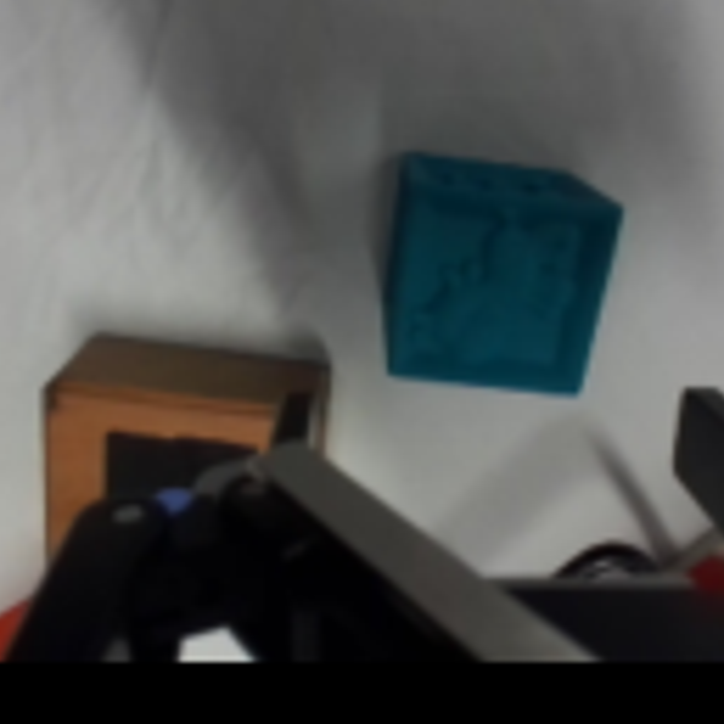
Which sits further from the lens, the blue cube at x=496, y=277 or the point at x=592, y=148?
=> In this photo, of the point at x=592, y=148 and the blue cube at x=496, y=277, the more distant one is the point at x=592, y=148.
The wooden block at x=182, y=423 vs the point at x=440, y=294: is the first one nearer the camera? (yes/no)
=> no
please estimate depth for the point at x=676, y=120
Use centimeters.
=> The camera sees the point at x=676, y=120 at a depth of 20.8 centimeters.
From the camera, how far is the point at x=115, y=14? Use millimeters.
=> In camera coordinates, the point at x=115, y=14 has a depth of 199 millimeters.
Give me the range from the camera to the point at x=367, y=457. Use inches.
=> In this image, the depth of the point at x=367, y=457 is roughly 10.1 inches.
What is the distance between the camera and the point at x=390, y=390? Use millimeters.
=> The estimated depth of the point at x=390, y=390 from the camera is 246 millimeters.
